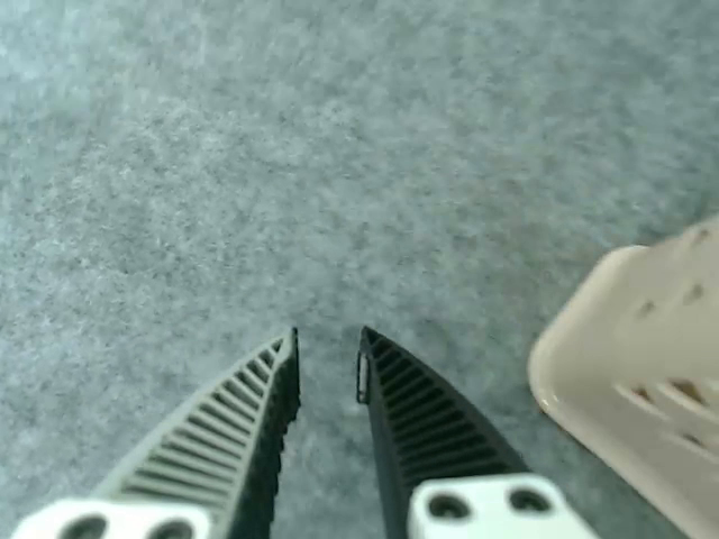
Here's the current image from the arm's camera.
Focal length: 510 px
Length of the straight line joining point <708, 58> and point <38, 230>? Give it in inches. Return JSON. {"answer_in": 10}
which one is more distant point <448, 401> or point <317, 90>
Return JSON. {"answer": "point <317, 90>"}
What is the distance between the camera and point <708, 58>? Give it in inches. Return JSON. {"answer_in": 7}
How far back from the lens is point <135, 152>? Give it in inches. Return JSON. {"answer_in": 6}
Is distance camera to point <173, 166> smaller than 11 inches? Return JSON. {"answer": true}
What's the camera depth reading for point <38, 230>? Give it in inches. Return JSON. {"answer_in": 6}
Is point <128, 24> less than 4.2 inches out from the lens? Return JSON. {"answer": false}
